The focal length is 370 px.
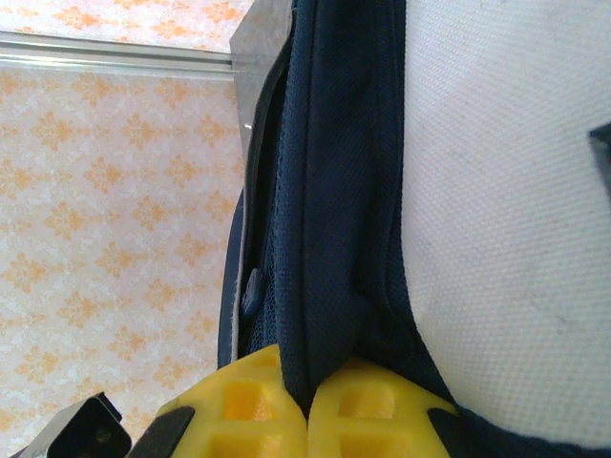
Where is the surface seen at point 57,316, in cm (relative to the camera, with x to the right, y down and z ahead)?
(-39.4, 14.2, 57.8)

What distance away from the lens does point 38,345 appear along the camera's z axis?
56.7 cm

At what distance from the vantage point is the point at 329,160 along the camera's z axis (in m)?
0.08

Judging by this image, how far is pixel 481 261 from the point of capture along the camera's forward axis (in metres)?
0.06

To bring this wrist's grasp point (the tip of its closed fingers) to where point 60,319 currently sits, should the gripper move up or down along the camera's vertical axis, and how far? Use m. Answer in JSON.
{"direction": "down", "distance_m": 0.111}

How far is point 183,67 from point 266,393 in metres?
0.69

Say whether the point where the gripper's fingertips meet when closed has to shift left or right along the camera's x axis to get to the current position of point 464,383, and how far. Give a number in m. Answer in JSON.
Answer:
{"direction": "right", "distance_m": 0.027}

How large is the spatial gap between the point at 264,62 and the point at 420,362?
1.675 ft

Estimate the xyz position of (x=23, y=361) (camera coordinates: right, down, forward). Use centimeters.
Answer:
(-43.1, 20.4, 55.7)

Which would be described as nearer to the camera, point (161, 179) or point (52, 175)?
point (52, 175)

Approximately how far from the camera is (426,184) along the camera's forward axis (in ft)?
0.24

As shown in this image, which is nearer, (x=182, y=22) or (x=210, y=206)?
(x=182, y=22)

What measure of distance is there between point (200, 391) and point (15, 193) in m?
0.65

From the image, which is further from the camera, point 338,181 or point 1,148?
point 1,148

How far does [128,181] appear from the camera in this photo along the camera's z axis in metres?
0.63

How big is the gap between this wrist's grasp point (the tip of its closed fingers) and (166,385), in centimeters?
66.0

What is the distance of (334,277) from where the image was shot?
74 millimetres

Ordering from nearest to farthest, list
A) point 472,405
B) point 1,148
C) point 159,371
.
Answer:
point 472,405
point 1,148
point 159,371

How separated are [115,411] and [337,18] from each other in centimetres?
25.1

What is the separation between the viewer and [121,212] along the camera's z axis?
0.62 m

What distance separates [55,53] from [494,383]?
2.332ft

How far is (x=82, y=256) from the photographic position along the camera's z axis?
0.59m

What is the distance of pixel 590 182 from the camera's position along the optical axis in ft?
0.16

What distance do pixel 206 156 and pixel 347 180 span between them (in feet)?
2.14

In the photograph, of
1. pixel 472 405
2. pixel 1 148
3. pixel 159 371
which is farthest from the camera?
pixel 159 371

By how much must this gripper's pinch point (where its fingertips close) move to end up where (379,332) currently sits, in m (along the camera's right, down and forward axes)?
(0.014, -0.013, -0.014)

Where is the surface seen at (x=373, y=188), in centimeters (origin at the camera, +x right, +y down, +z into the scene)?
(1.4, -0.8, 8.2)
